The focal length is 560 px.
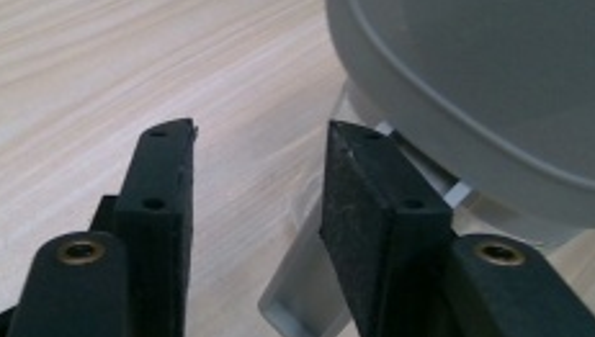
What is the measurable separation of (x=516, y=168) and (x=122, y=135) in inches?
5.94

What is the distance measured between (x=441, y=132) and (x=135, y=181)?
57 millimetres

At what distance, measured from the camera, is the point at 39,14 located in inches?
9.31

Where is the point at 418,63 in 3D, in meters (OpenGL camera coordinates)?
(0.021, 0.019, -0.104)

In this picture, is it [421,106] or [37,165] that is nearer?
[421,106]

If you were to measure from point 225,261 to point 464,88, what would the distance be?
0.374 ft

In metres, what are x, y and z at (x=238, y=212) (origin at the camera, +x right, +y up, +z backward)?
(-0.022, -0.016, -0.204)

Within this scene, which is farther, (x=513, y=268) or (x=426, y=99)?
(x=426, y=99)

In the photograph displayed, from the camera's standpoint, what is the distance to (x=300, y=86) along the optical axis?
0.824 feet

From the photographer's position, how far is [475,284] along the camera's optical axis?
73 millimetres

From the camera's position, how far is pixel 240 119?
0.755ft

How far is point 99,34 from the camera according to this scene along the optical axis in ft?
0.783

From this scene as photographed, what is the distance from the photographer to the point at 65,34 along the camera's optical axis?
0.766 feet

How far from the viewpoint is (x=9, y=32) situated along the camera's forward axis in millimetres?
226

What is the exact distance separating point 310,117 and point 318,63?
0.115 ft

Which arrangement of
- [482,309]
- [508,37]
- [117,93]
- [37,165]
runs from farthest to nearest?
[117,93], [37,165], [508,37], [482,309]

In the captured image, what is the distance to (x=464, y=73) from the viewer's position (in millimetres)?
100

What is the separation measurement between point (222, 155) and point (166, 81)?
0.146 ft

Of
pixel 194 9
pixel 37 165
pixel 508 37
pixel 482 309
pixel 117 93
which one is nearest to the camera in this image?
pixel 482 309

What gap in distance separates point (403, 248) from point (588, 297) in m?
0.172

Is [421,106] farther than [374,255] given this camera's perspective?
Yes

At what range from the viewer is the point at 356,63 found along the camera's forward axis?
0.370 feet

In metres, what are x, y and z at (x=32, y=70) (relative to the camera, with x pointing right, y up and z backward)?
(-0.109, 0.040, -0.216)
